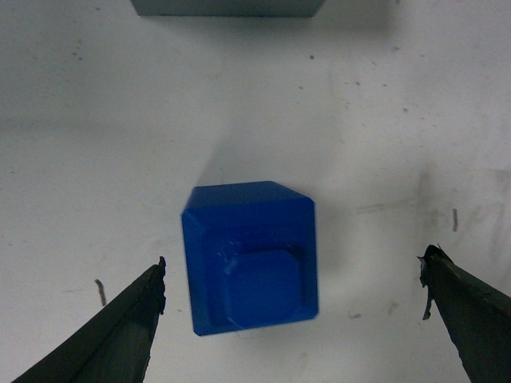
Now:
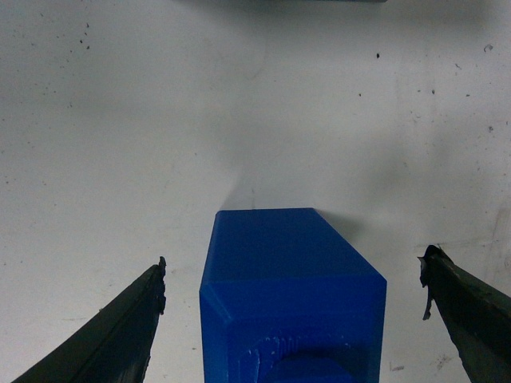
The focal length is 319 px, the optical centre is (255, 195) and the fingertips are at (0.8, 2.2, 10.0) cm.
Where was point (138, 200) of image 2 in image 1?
[126, 182]
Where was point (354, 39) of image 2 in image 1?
[292, 45]
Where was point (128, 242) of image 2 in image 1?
[118, 219]
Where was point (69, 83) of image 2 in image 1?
[65, 87]
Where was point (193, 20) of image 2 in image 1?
[165, 34]
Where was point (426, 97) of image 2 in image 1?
[353, 88]
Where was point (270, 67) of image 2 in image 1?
[228, 69]
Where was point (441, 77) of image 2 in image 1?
[362, 72]
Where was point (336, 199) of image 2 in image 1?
[289, 173]
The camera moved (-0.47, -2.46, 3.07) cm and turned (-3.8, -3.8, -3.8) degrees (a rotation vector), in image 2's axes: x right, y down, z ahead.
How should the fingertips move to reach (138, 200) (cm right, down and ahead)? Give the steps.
Same point in image 1: (126, 182)
Lens distortion: small
With the camera's turn undone = (126, 182) rotated by (3.8, 3.8, 3.8) degrees = (151, 154)
Shift in y = 154 − 200 = -46 px
Pixels from centre = 154 − 195 = -41 px
Depth = (focal length × move down − pixels from centre × move ahead) / shift = (319 × (-2.46) − (-41) × 3.07) / (-46) = (-784.74 − (-125.87)) / (-46) = -658.87 / (-46) = 14.3 cm
Right of the camera = (x − centre x) × depth / focal length = (138 − 255) × 14.3 / 319 = -5.2 cm
Down from the camera = (y − centre y) × depth / focal length = (200 − 195) × 14.3 / 319 = 0.2 cm
Offset = (right, down, depth) − fingertips = (-5.2, 0.2, 14.3) − (0.8, 2.2, 10.0) = (-6.0, -2.0, 4.3) cm
Between the fingers? no
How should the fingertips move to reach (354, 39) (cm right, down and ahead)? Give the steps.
Same point in image 1: (292, 45)
Lens distortion: small
With the camera's turn undone = (292, 45) rotated by (3.8, 3.8, 3.8) degrees = (326, 20)
Shift in x = 326 − 354 = -28 px
Pixels from centre = 326 − 255 = 71 px
Depth = (focal length × move right − pixels from centre × move ahead) / shift = (319 × (-0.47) − 71 × 3.07) / (-28) = (-149.93 − 217.97) / (-28) = -367.9 / (-28) = 13.1 cm
Right of the camera = (x − centre x) × depth / focal length = (354 − 255) × 13.1 / 319 = 4.1 cm
Down from the camera = (y − centre y) × depth / focal length = (39 − 195) × 13.1 / 319 = -6.4 cm
Offset = (right, down, depth) − fingertips = (4.1, -6.4, 13.1) − (0.8, 2.2, 10.0) = (3.3, -8.6, 3.1) cm
Between the fingers? no
